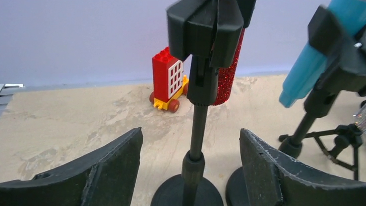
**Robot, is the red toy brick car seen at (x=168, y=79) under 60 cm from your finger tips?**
Yep.

